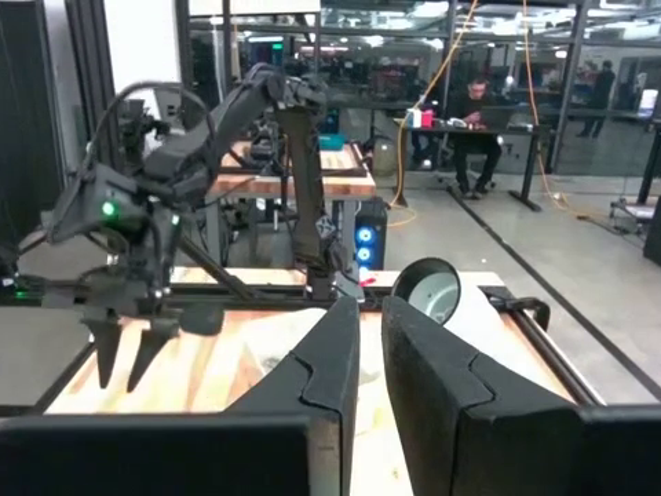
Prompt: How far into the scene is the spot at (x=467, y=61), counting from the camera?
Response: ~400.2 cm.

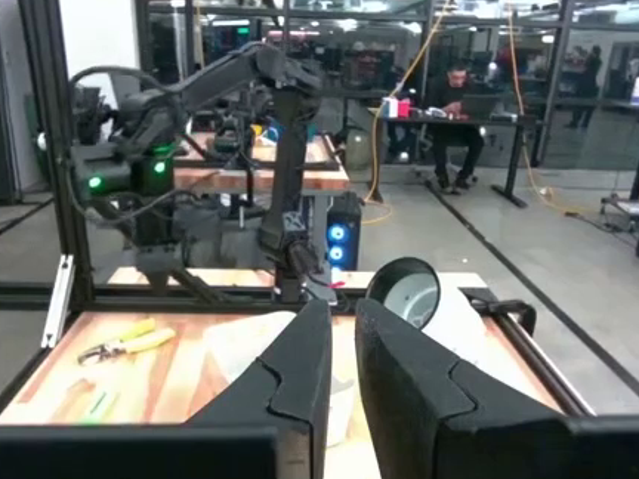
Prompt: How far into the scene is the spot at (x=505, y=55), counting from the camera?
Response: ~404.8 cm.

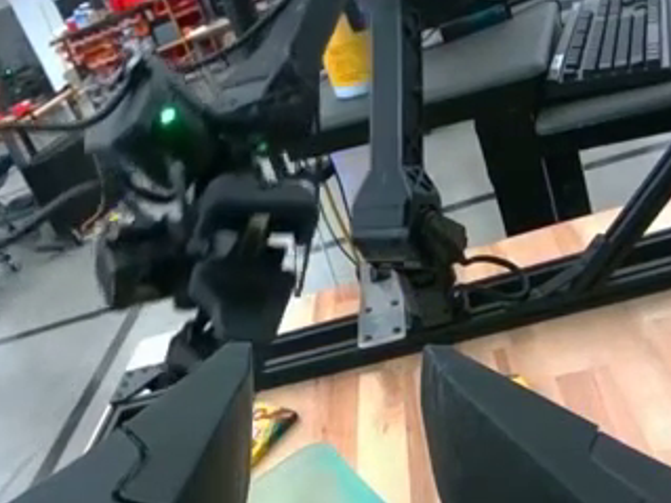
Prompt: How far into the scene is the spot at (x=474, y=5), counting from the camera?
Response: ~114.6 cm.

